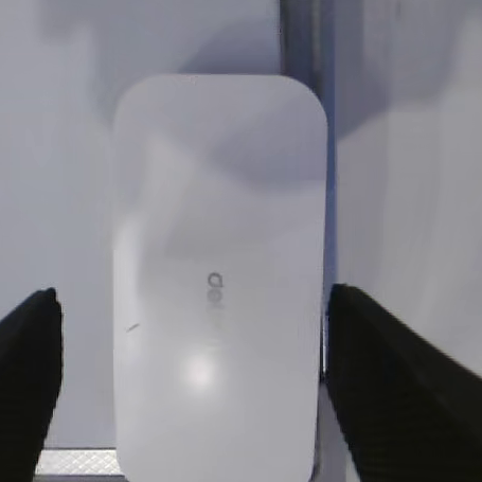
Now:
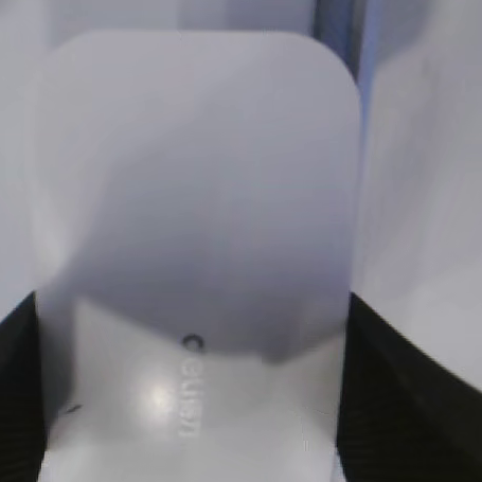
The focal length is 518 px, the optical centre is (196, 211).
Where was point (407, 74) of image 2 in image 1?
[362, 10]
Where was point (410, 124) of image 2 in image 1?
[374, 58]
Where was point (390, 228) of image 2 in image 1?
[370, 165]
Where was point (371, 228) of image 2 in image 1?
[350, 167]
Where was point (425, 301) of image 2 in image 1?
[421, 242]
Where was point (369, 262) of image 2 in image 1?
[354, 202]
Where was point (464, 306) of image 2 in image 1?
[465, 245]
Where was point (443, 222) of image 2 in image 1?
[425, 155]
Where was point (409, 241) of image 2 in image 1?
[393, 177]
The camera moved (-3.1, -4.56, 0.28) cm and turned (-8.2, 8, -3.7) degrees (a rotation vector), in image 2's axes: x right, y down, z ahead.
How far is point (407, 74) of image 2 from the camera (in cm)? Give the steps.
In image 1: (362, 10)
Lens distortion: small
Corrected for the turn = (362, 10) rotated by (8.2, -8, 3.7) degrees = (309, -62)
Shift in y = -62 − 74 = -136 px
Pixels from centre = -62 − 211 = -273 px
Depth = (focal length × move down − pixels from centre × move ahead) / shift = (518 × (-4.56) − (-273) × 0.28) / (-136) = (-2362.08 − (-76.44)) / (-136) = -2285.64 / (-136) = 16.8 cm
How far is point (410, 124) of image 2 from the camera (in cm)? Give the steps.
In image 1: (374, 58)
Lens distortion: small
Corrected for the turn = (374, 58) rotated by (8.2, -8, 3.7) degrees = (315, -9)
Shift in y = -9 − 124 = -133 px
Pixels from centre = -9 − 211 = -220 px
Depth = (focal length × move down − pixels from centre × move ahead) / shift = (518 × (-4.56) − (-220) × 0.28) / (-133) = (-2362.08 − (-61.6)) / (-133) = -2300.48 / (-133) = 17.3 cm
